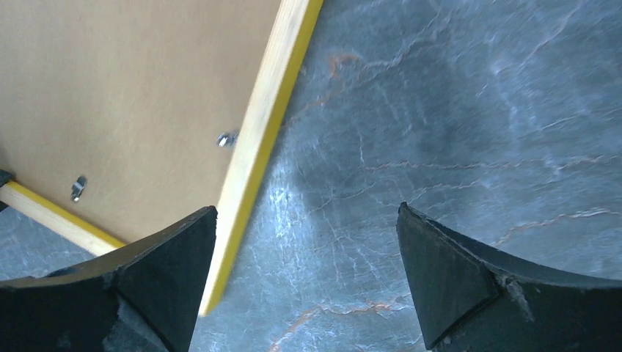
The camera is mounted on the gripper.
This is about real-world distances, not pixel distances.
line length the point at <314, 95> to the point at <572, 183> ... 141 millimetres
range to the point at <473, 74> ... 161 millimetres
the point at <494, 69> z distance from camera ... 158 millimetres
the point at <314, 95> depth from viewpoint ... 185 millimetres
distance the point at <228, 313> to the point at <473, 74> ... 219 millimetres
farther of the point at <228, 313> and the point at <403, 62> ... The point at <228, 313>
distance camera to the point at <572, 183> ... 157 millimetres
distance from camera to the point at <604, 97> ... 148 millimetres
